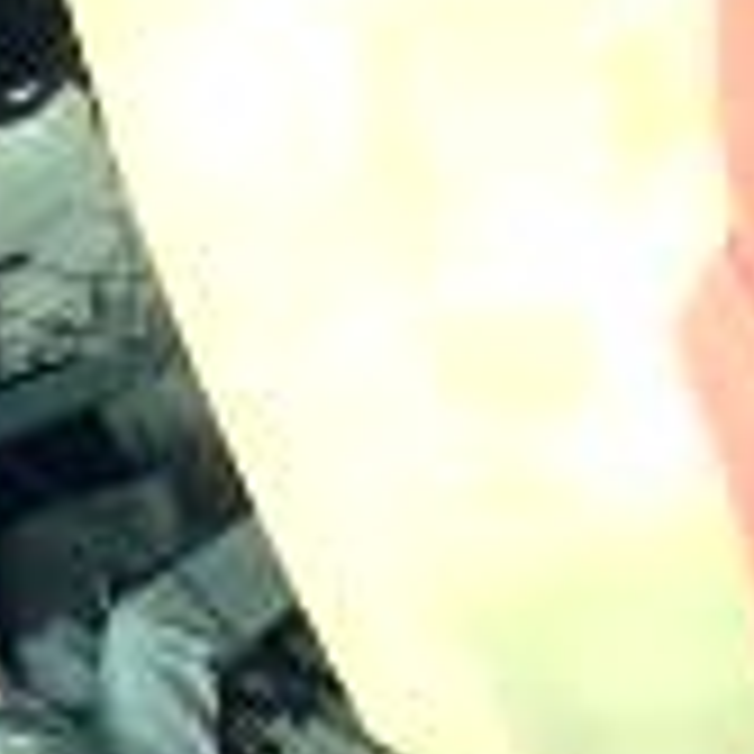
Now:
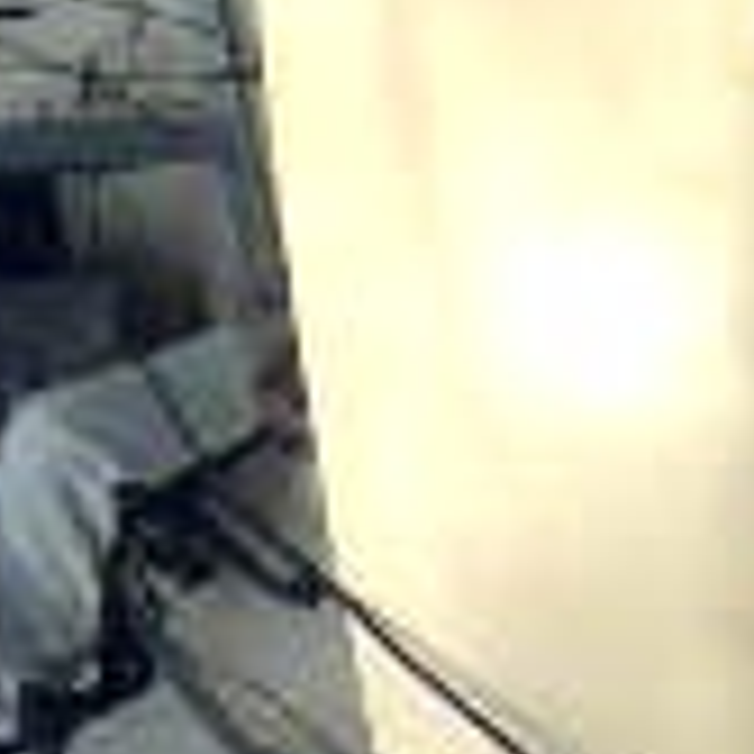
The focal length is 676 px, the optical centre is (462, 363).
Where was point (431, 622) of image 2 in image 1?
[433, 752]
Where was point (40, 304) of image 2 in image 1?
[109, 514]
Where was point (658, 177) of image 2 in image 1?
[463, 475]
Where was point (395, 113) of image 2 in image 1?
[304, 447]
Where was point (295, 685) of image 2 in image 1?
out of view
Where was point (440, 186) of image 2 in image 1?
[345, 490]
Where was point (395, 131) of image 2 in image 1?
[308, 458]
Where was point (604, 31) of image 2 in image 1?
[404, 391]
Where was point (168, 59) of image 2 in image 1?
hidden
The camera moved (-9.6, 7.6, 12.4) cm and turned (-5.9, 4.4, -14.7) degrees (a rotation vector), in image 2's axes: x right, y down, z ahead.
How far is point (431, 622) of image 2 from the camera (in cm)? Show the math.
Match in image 1: (433, 752)
Lens distortion: too large to triangulate
Estimated depth: about 30.7 cm
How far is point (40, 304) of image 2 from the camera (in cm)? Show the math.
Match in image 1: (109, 514)
Lens distortion: too large to triangulate
Estimated depth: about 109.8 cm
